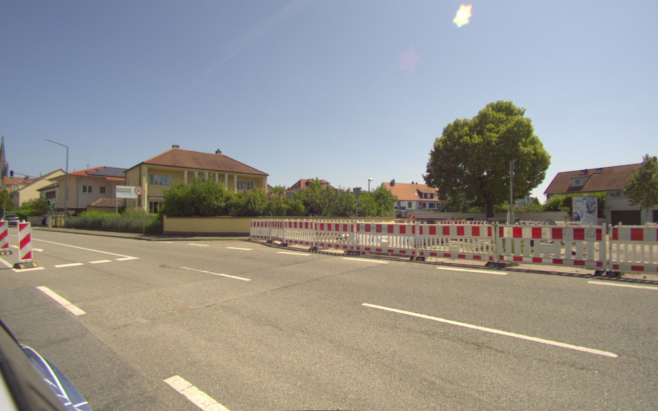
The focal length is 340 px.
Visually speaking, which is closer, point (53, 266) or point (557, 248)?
point (53, 266)

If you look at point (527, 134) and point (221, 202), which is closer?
point (221, 202)

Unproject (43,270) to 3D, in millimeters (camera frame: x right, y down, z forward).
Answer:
(-7354, 1691, 8961)

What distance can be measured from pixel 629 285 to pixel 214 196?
18.8 metres

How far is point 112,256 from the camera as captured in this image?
11470 mm

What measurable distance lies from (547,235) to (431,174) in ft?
103

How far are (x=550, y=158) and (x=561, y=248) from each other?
81.1 ft

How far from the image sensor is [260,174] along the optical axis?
4547 centimetres

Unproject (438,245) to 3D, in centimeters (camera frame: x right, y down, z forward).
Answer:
(504, 173, 1497)

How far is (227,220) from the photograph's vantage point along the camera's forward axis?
20.2 meters

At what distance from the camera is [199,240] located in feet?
60.1

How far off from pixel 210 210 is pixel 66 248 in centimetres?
747

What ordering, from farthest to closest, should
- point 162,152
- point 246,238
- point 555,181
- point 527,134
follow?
point 555,181, point 162,152, point 527,134, point 246,238

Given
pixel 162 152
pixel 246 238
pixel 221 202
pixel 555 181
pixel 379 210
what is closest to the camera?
pixel 246 238

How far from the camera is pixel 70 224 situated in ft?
122

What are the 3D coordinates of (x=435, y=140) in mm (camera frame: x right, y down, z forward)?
(12863, -7119, 39316)

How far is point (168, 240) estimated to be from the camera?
1869cm

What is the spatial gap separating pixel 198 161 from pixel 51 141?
1487 cm

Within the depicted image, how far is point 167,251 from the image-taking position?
509 inches

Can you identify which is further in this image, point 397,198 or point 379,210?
point 397,198

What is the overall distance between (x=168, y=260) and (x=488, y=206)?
32494mm

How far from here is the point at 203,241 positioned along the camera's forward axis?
1764 centimetres

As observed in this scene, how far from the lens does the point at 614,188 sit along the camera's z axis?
174ft
